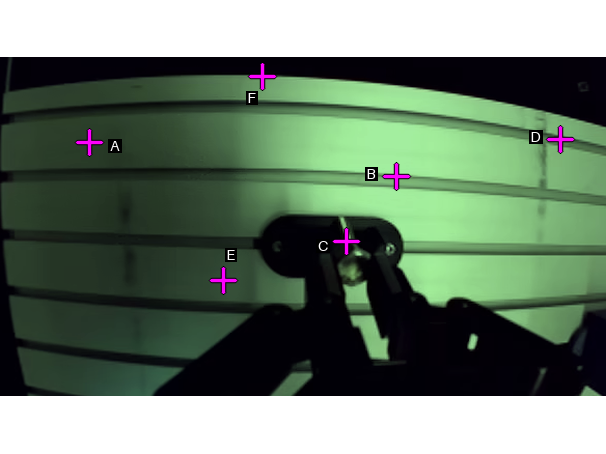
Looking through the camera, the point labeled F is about 28cm away.
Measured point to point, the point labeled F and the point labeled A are 14cm apart.
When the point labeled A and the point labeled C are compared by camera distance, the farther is the point labeled A.
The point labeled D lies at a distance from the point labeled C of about 27cm.
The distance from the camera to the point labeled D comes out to 31cm.
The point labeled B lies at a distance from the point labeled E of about 15cm.
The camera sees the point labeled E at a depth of 29cm.
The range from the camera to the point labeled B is 30cm.
